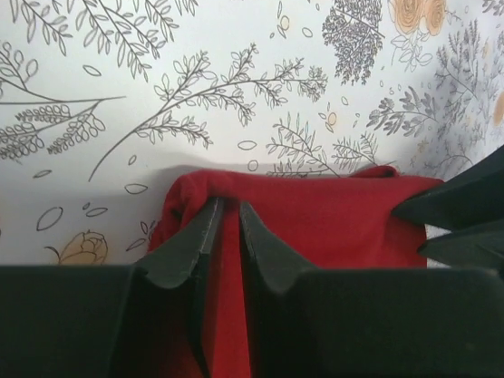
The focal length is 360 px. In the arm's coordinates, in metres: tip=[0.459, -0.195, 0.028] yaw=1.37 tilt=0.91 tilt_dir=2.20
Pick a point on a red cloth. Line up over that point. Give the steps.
Red cloth: pixel (335, 221)
Going straight down, the gripper lands at: (227, 206)
Error right in the picture: about 0.077 m
Error up in the picture: about -0.028 m
Picture right, in the arm's axes = (cos(yaw), sin(yaw)) = (cos(1.37), sin(1.37)) = (0.199, 0.980)
Picture up, in the arm's axes = (-sin(yaw), cos(yaw)) = (-0.980, 0.199)
Move = error right * picture right + error up * picture up = 0.077 * (0.199, 0.980) + (-0.028) * (-0.980, 0.199) = (0.043, 0.070) m
Target = tip + move = (0.459, -0.195) + (0.043, 0.070) = (0.502, -0.125) m
Distance to move = sqrt(0.043^2 + 0.070^2) = 0.082 m
Lined up to begin with (within 0.02 m)? 0.082 >= 0.02, so no
